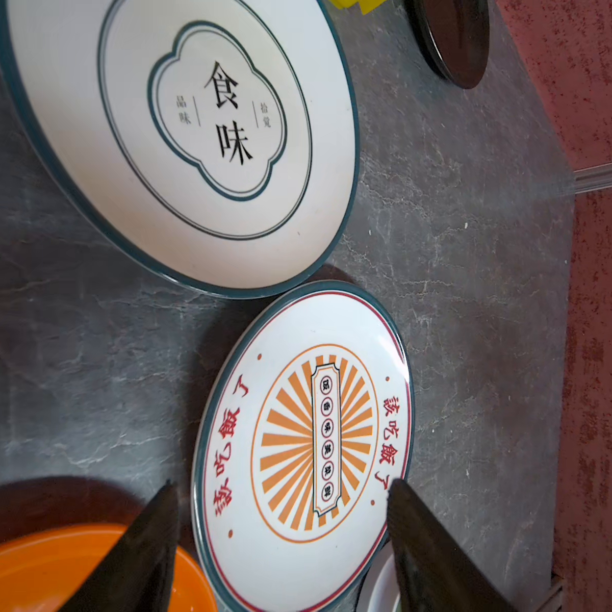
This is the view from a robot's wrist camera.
Of the two upright gridlines in a rule-of-thirds overlay, which one, left or right, is more distant from the cream plate at (187, 105)?
Answer: right
The orange plate at (27, 575) would vanish from the frame earliest under a pan in which direction, left or right?
Answer: right
Pulling the cream plate at (187, 105) toward the side edge of the photo it's farthest from: right or left?
Answer: right
